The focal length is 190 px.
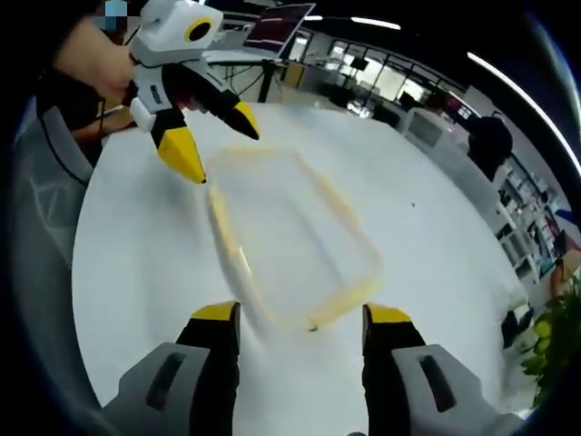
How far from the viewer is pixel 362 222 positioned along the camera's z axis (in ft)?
0.90

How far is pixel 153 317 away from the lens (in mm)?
119

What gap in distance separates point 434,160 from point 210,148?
1011mm

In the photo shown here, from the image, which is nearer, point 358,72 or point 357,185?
point 357,185

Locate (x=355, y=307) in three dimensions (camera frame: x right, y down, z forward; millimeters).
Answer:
(61, 92, 184)

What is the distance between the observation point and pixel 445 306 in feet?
0.69

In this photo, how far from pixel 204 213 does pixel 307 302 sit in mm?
151

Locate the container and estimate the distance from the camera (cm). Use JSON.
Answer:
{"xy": [290, 241], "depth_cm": 21.8}

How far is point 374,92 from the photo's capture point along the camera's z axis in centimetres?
387.1

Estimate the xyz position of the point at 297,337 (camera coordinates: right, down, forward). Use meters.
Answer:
(-0.001, 0.105, 0.150)

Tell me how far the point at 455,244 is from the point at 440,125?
1919 mm

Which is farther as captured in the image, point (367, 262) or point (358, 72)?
point (358, 72)

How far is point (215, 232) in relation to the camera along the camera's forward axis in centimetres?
19.7

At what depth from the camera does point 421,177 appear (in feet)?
1.65

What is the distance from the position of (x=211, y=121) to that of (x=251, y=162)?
0.19 meters

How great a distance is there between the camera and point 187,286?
0.15 m

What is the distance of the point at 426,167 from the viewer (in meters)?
0.61

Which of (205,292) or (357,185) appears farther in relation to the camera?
(357,185)
